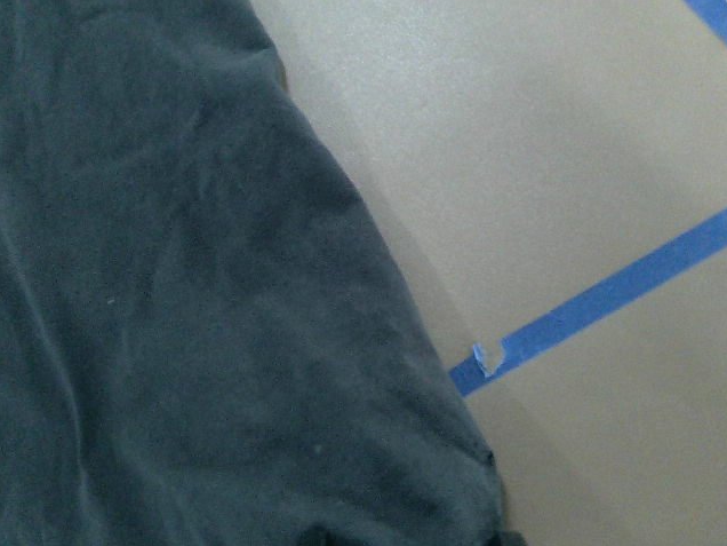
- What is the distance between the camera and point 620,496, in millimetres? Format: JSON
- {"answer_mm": 150}
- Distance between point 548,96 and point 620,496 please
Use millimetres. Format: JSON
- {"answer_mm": 130}
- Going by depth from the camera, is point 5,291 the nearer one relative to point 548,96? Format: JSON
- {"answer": false}
